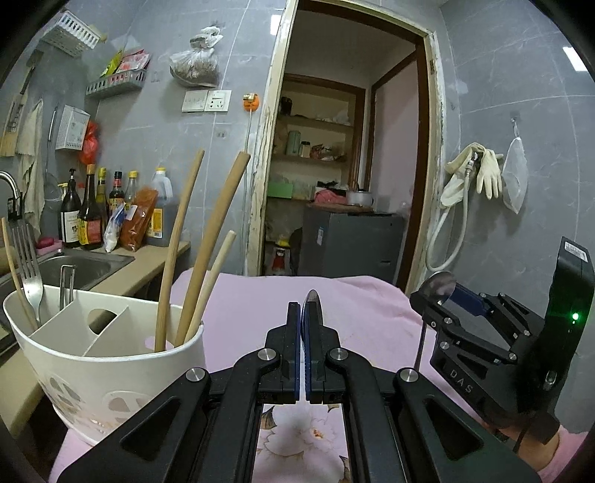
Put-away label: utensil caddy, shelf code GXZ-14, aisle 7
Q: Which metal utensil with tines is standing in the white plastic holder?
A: A fork is standing in the white plastic holder.
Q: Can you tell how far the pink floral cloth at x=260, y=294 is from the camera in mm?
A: 416 millimeters
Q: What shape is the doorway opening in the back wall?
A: Tall and rectangular
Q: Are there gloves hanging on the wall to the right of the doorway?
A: Yes, pale gloves hang there.
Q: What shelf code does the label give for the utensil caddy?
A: The label gives shelf code GXZ-14 for the utensil caddy.
